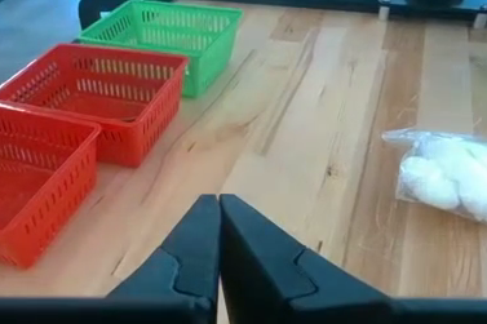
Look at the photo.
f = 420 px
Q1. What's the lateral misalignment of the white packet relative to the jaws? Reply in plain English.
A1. The left/right gap between the gripper fingers and the white packet measures 178 millimeters to the right.

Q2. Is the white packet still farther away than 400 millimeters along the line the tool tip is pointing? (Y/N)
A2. N

